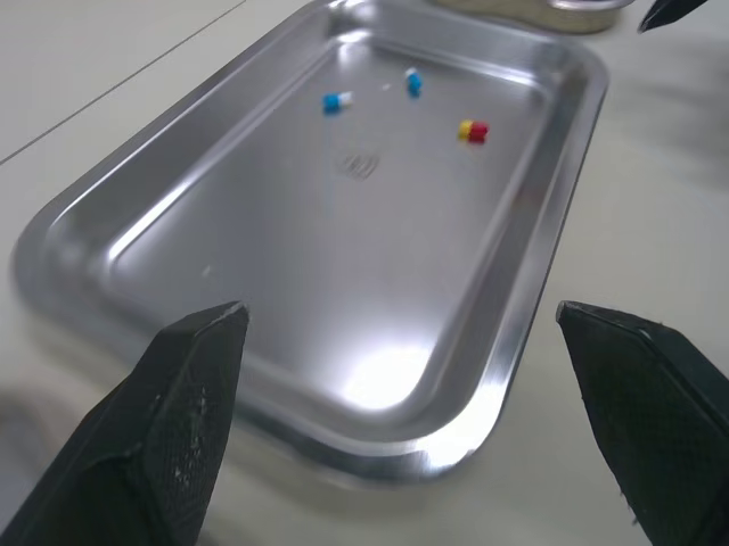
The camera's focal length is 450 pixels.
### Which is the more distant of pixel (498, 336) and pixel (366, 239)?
Pixel (366, 239).

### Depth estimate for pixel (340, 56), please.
31.8 cm.

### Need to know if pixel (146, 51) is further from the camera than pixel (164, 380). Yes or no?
Yes.

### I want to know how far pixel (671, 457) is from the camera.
6.6 cm.

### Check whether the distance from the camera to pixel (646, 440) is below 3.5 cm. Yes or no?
No.

